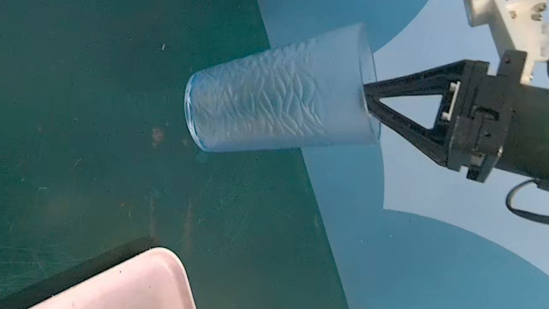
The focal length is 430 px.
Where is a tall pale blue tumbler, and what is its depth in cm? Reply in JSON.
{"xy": [286, 96], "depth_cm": 32.9}
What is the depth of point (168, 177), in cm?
43.5
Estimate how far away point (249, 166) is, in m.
0.549
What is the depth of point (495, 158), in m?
0.263
